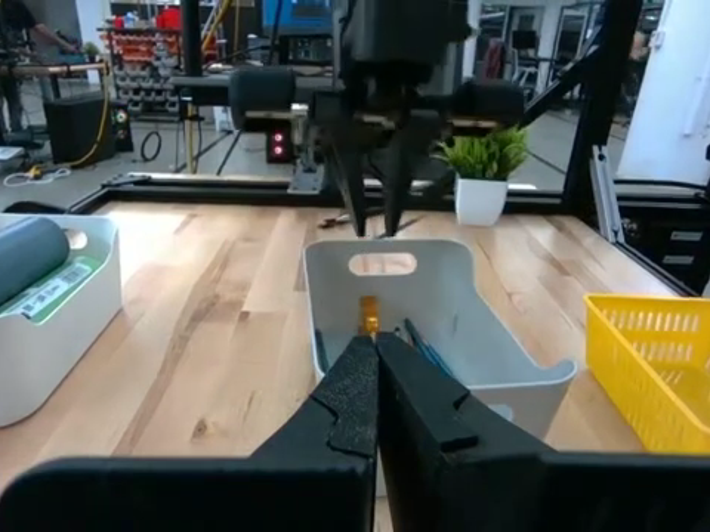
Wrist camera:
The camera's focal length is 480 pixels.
Input: I'm trying to figure out if the point at (114,254) or the point at (650,389) is closer to the camera. Which? Tell me briefly.
Output: The point at (650,389) is in front.
Input: Is distance camera to the point at (126,113) smaller than 1.6 m?
Output: No.
Input: Is the point at (79,429) nearer to the camera than the point at (694,225), or the other way round? Tell me briefly.
Output: The point at (79,429).
Input: Give me the range from the camera to the point at (672,441). Tell me briefly.
Output: Depth: 0.284 m.
Input: I want to know how far the point at (238,451) is from the camera. Tell me briefly.
Output: It's roughly 0.288 m from the lens.
Input: Straight-line distance, the point at (79,429) to the point at (650,389)? Tell me briefly.
Output: About 0.360 m apart.
